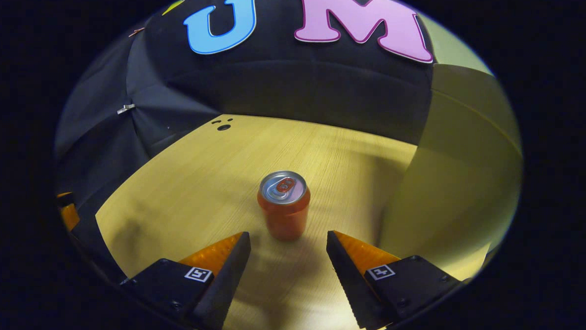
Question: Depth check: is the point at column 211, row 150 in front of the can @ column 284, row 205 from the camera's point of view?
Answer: No.

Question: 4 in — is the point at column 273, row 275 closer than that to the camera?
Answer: No.

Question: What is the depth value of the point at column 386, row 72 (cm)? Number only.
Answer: 28.0

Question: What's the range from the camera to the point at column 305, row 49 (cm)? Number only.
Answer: 30.5

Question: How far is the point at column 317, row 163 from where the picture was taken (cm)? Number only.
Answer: 37.9

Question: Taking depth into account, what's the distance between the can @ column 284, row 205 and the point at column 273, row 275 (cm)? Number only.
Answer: 13.1

